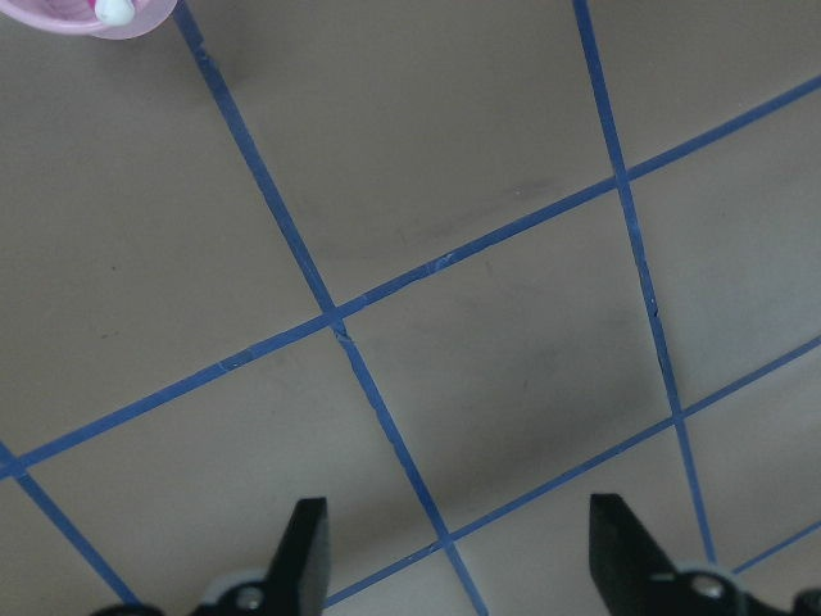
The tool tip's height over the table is 28 centimeters.
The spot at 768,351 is 0 centimeters above the table.
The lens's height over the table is 40 centimeters.
